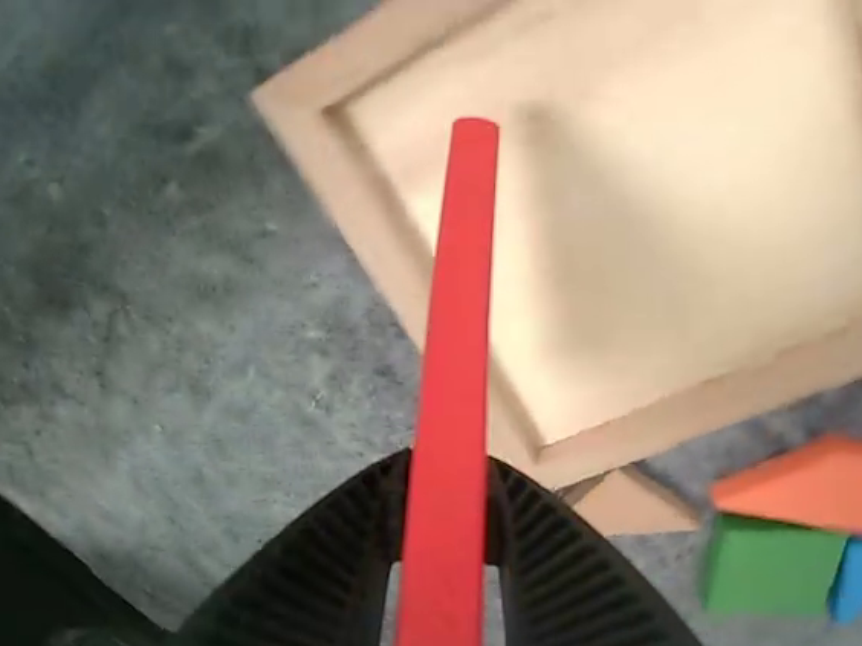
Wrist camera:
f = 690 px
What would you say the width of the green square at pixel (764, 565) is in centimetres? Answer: 3.7 cm
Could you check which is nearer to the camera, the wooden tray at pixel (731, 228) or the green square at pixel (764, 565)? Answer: the wooden tray
